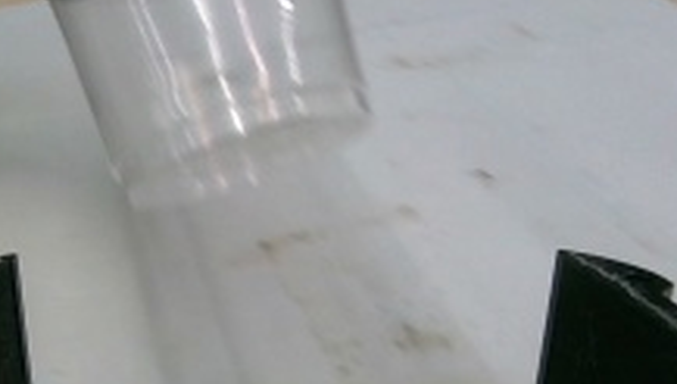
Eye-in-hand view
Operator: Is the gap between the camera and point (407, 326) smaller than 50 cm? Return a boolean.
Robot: true
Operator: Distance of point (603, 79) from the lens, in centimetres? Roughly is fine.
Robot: approx. 44 cm
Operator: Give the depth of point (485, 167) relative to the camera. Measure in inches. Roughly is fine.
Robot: approx. 14 in
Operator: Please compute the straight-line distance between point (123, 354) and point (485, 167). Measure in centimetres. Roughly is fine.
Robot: approx. 20 cm
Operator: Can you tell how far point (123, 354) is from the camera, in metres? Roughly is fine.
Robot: approx. 0.24 m
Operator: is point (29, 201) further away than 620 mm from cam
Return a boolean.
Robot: false
